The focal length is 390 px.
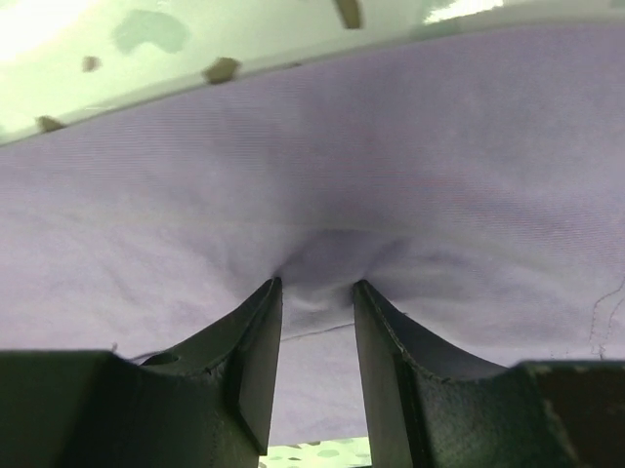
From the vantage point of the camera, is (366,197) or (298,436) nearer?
(366,197)

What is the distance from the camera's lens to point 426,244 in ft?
0.441

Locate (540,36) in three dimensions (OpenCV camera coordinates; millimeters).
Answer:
(53, -49, 91)

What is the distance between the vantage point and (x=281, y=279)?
151 millimetres

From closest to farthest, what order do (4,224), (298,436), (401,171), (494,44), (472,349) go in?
1. (494,44)
2. (401,171)
3. (4,224)
4. (472,349)
5. (298,436)

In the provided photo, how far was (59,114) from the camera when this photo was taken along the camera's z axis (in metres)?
0.113

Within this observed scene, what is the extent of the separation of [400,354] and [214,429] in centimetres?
3.6

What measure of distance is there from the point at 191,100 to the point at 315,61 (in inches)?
1.45

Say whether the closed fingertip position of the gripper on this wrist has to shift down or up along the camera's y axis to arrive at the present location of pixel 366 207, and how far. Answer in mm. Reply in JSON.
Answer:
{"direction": "up", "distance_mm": 29}

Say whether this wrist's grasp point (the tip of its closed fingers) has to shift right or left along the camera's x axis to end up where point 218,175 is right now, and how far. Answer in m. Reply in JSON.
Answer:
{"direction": "left", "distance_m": 0.031}

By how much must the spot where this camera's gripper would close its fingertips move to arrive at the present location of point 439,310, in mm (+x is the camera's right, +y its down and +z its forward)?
(51, 11, 8)

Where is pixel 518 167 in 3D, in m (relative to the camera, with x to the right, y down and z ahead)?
(0.058, -0.022, 0.113)

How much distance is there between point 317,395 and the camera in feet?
0.718

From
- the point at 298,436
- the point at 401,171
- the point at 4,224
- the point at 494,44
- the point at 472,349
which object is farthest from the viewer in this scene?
the point at 298,436

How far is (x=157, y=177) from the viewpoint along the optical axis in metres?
0.125

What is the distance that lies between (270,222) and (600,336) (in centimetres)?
14.6

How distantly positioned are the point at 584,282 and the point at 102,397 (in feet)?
0.513

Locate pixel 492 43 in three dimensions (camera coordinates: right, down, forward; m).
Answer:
(0.042, -0.048, 0.093)

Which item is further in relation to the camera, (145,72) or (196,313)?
(196,313)

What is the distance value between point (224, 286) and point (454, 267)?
0.295 feet

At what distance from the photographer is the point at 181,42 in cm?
9.8

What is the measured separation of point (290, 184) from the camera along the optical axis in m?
0.124

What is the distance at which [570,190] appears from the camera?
0.381 feet

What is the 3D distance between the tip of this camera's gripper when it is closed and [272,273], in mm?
18

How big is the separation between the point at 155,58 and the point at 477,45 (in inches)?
3.25

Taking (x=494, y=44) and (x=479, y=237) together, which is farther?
(x=479, y=237)

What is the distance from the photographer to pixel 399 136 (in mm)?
110
